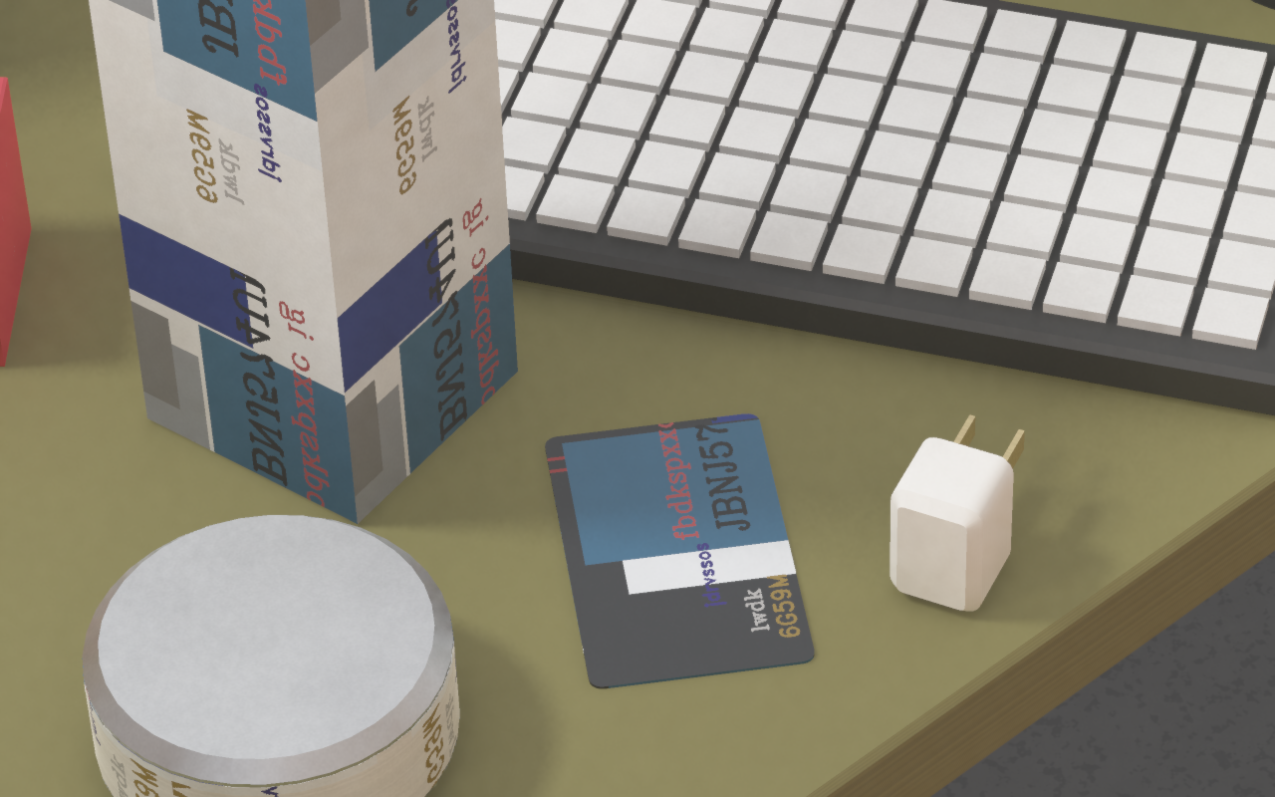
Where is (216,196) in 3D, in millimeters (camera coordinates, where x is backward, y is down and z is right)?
(-1090, -47, -99)

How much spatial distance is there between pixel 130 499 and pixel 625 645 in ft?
0.437

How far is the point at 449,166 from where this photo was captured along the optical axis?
110.6 centimetres

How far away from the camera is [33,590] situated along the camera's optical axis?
112.5 centimetres

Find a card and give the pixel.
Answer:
(677, 552)

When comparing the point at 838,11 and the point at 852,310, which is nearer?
the point at 852,310

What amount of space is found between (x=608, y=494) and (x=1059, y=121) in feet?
0.551

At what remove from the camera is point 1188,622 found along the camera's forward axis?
2361 millimetres

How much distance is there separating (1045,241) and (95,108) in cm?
26.4

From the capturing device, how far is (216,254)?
3.624 ft

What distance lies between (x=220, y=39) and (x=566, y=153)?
176mm

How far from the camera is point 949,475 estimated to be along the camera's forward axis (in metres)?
1.095

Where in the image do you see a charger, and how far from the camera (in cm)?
(952, 520), 108.8 cm

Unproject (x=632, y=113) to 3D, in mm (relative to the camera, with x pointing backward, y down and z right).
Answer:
(-1222, -75, -1)

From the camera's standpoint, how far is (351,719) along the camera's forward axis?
1043 millimetres

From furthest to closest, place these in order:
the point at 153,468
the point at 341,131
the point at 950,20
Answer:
1. the point at 950,20
2. the point at 153,468
3. the point at 341,131

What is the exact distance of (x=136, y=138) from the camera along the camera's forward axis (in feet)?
3.596

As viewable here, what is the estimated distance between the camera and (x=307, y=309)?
3.593ft

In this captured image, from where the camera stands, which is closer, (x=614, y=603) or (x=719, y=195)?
(x=614, y=603)
